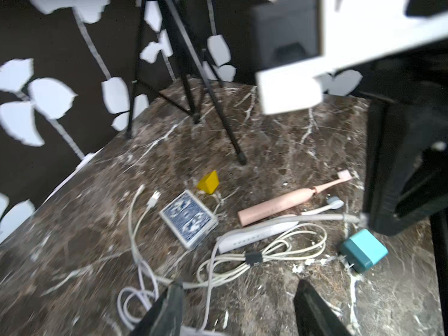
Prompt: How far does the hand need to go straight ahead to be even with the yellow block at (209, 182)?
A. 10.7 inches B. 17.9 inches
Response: A

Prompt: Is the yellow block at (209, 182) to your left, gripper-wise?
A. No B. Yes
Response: B

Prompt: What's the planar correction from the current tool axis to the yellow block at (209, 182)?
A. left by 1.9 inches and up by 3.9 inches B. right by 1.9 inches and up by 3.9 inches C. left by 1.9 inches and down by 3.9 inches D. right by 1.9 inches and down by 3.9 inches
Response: C

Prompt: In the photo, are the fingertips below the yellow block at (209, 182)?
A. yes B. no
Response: A

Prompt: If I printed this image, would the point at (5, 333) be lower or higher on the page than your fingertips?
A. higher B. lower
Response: B

